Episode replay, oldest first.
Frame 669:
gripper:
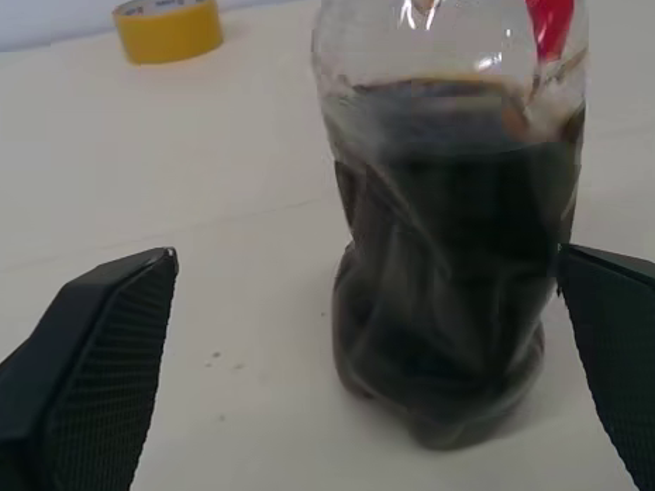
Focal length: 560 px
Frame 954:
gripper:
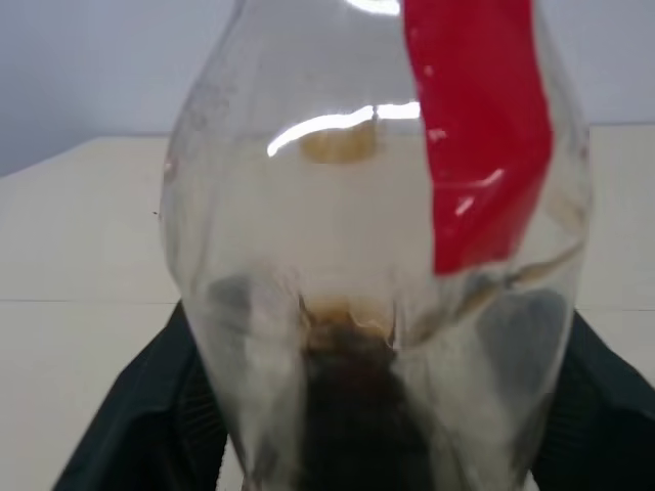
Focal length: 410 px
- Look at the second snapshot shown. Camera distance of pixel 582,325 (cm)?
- Pixel 582,325 sits about 7.7 cm away.
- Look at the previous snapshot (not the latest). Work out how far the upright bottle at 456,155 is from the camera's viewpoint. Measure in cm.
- Roughly 9.6 cm from the viewpoint.
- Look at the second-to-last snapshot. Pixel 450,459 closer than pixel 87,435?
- no
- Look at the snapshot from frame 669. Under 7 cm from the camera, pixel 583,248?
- no
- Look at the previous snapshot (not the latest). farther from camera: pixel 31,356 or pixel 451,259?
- Pixel 451,259 is more distant.
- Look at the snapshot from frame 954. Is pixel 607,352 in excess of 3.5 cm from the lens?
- yes
